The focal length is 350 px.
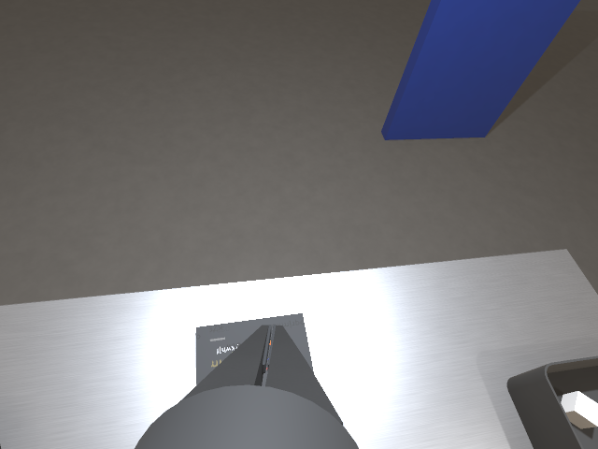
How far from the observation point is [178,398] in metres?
0.395

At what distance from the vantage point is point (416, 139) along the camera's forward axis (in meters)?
1.818

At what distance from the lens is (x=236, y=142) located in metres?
1.659

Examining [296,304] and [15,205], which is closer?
[296,304]

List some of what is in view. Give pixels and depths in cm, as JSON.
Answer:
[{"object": "block", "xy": [580, 410], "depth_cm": 40.7}]

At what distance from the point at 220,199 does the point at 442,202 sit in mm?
978

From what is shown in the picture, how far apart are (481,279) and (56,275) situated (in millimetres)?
1286

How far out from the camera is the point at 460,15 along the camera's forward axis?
51.66 inches

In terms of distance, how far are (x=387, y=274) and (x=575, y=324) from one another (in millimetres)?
275

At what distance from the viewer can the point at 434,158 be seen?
175.1cm

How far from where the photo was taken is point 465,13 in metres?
1.310

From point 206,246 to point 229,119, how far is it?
740 mm

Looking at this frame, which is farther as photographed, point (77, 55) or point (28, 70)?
point (77, 55)

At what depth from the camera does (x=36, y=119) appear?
160.2 centimetres

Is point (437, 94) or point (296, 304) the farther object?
point (437, 94)

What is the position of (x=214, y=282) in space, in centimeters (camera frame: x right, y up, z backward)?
(-29.9, -20.3, -124.4)

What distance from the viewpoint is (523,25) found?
1389mm

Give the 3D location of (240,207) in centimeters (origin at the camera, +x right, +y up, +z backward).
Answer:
(-24.0, 7.1, -144.5)
